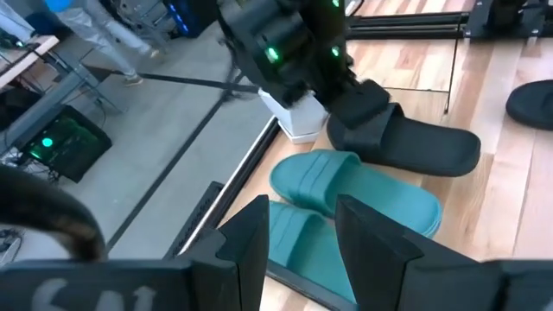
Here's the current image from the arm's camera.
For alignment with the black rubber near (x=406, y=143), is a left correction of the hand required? no
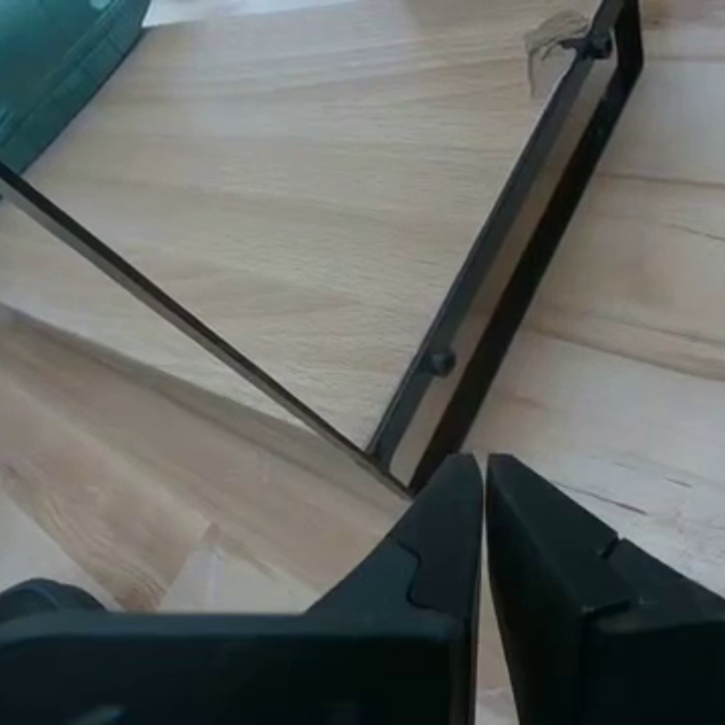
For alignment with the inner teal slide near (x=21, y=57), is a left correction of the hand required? yes
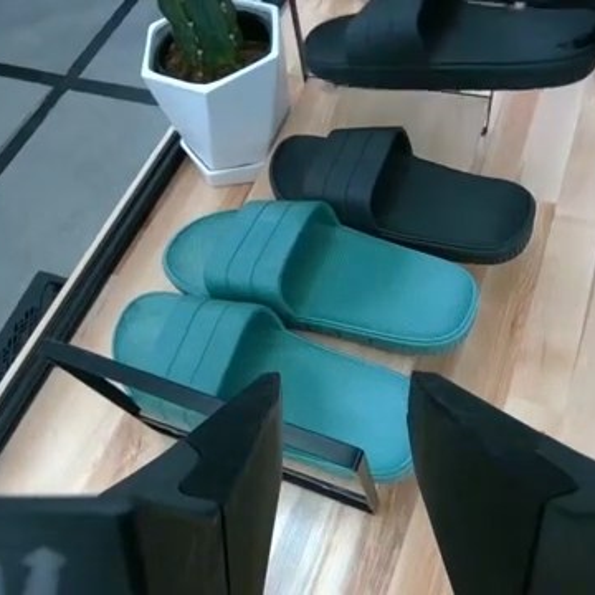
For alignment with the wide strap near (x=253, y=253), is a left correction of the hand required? yes
